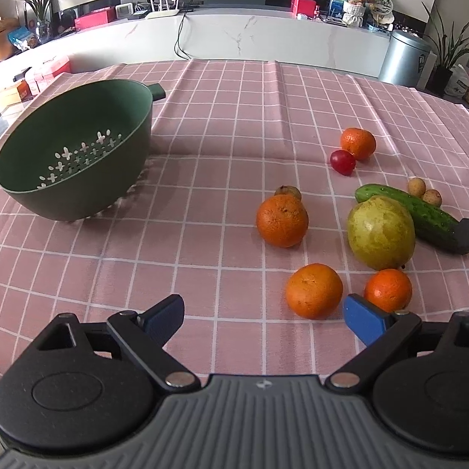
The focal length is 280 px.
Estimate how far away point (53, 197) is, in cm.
19.0
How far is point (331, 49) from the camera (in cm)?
142.5
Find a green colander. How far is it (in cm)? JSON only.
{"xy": [78, 152], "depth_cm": 31.5}
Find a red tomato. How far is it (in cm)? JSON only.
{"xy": [342, 160], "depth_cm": 31.8}
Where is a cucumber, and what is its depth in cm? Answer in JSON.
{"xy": [434, 225], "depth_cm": 25.7}
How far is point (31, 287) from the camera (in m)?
0.206
